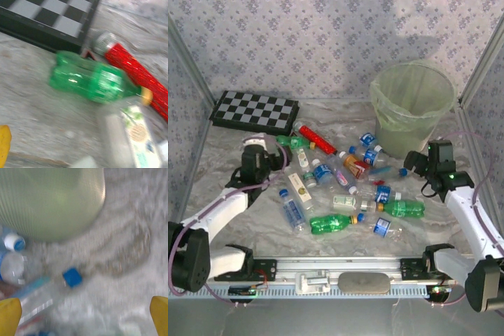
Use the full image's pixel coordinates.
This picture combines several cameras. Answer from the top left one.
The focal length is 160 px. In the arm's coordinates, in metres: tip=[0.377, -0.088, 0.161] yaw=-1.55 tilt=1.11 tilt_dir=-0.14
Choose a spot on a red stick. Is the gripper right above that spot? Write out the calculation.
Red stick: pixel (140, 77)
Going straight down, the gripper lands at: (55, 163)
Gap right in the image ≈ 0.126 m
Gap up in the image ≈ 0.133 m
Image right, in the arm's axes = (cos(yaw), sin(yaw)) = (cos(-1.55), sin(-1.55)) = (0.021, -1.000)
Image up, in the arm's axes = (-sin(yaw), cos(yaw)) = (1.000, 0.021)
Move = gap right × image right + gap up × image up = 0.126 × (0.021, -1.000) + 0.133 × (1.000, 0.021) = (0.136, -0.123) m
Target = tip + move = (0.377, -0.088) + (0.136, -0.123) = (0.513, -0.211) m
Distance to move = √(0.136² + (-0.123)²) = 0.183 m
Lined up (within 0.02 m)? 0.183 ≥ 0.02, so no
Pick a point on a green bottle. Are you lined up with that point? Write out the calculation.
Green bottle: pixel (92, 80)
Going straight down, the gripper lands at: (55, 163)
Gap right in the image ≈ 0.031 m
Gap up in the image ≈ 0.097 m
Image right, in the arm's axes = (cos(yaw), sin(yaw)) = (cos(-1.55), sin(-1.55)) = (0.021, -1.000)
Image up, in the arm's axes = (-sin(yaw), cos(yaw)) = (1.000, 0.021)
Move = gap right × image right + gap up × image up = 0.031 × (0.021, -1.000) + 0.097 × (1.000, 0.021) = (0.098, -0.029) m
Target = tip + move = (0.377, -0.088) + (0.098, -0.029) = (0.475, -0.117) m
Distance to move = √(0.098² + (-0.029)²) = 0.102 m
Lined up (within 0.02 m)? 0.102 ≥ 0.02, so no
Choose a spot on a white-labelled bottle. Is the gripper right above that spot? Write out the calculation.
White-labelled bottle: pixel (134, 138)
Going straight down, the gripper lands at: (55, 163)
Gap right in the image ≈ 0.082 m
Gap up in the image ≈ 0.023 m
Image right, in the arm's axes = (cos(yaw), sin(yaw)) = (cos(-1.55), sin(-1.55)) = (0.021, -1.000)
Image up, in the arm's axes = (-sin(yaw), cos(yaw)) = (1.000, 0.021)
Move = gap right × image right + gap up × image up = 0.082 × (0.021, -1.000) + 0.023 × (1.000, 0.021) = (0.025, -0.082) m
Target = tip + move = (0.377, -0.088) + (0.025, -0.082) = (0.402, -0.170) m
Distance to move = √(0.025² + (-0.082)²) = 0.086 m
Lined up (within 0.02 m)? 0.086 ≥ 0.02, so no
